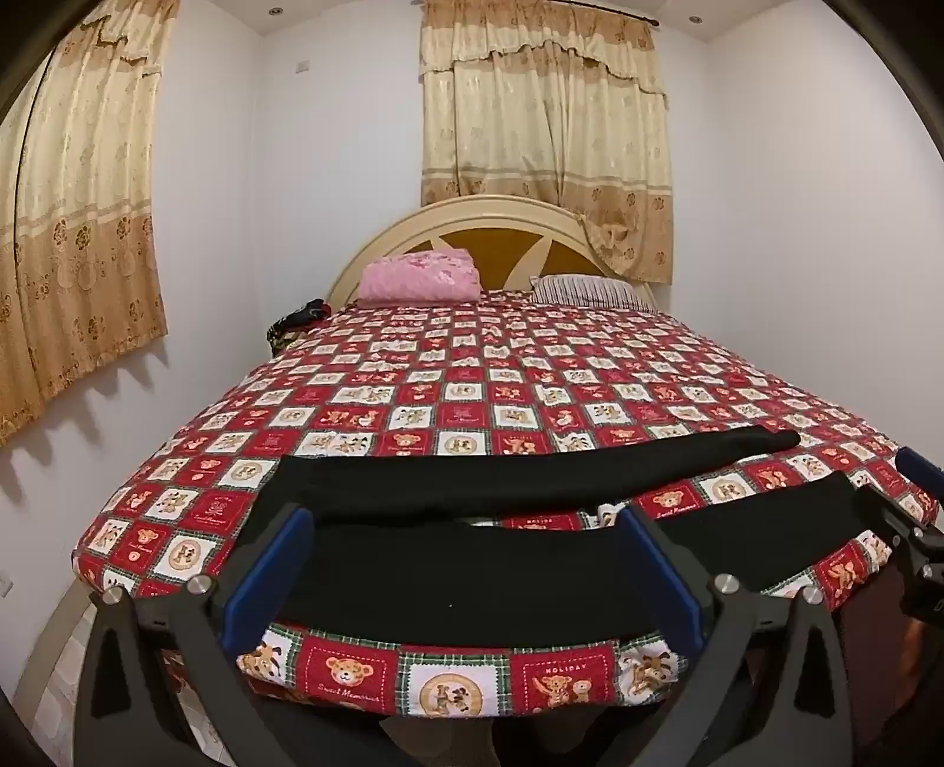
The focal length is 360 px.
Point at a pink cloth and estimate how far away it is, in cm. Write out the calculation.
Pixel: (428, 278)
Edge pixels: (359, 283), (479, 274)
Size in pixels = √((479 − 359)² + (283 − 274)²) = 120 px
Physical size ≈ 56.0 cm
Distance = focal length × physical size / size in pixels = 360 × 56.0 / 120 = 168.0 cm
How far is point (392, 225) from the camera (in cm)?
178.7
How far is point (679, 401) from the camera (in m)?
0.664
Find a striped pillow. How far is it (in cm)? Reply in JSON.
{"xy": [555, 288], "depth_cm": 161.0}
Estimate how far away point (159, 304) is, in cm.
105.8
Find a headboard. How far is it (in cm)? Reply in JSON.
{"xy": [516, 241], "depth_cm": 178.3}
